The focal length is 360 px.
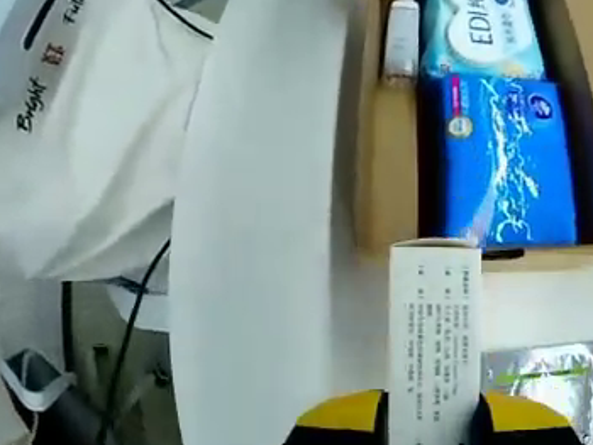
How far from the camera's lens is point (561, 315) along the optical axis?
21.8cm

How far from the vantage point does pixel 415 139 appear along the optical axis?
27.6 cm

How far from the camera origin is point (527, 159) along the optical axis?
7.76 inches

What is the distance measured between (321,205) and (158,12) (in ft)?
0.99

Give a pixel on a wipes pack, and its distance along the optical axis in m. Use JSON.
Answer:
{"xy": [480, 21], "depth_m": 0.226}

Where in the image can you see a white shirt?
(41, 114)

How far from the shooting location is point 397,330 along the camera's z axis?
3.82 inches

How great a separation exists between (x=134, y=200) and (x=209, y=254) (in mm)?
114

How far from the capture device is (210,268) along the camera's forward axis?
1.022ft

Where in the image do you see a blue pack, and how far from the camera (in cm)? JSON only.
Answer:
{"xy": [502, 159], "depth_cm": 20.2}

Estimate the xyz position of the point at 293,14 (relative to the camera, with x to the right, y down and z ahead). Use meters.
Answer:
(-0.020, -0.231, 0.355)

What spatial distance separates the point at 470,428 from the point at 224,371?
0.25 metres

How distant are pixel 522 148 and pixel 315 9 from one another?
277mm

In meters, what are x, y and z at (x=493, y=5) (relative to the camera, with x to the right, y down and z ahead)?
(0.148, -0.189, 0.226)

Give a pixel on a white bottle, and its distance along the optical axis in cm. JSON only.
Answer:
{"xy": [402, 32], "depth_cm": 27.4}

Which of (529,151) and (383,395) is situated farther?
(529,151)

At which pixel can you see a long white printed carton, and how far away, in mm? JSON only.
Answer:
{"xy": [434, 329], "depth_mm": 93}

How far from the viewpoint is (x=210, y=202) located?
325mm

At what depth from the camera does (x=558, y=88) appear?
0.20 m

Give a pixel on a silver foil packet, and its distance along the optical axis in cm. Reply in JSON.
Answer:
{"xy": [548, 388], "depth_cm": 20.8}

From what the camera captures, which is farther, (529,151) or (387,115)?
(387,115)

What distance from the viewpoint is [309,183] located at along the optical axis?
30.1 centimetres

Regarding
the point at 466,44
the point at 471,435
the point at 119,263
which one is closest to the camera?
the point at 471,435
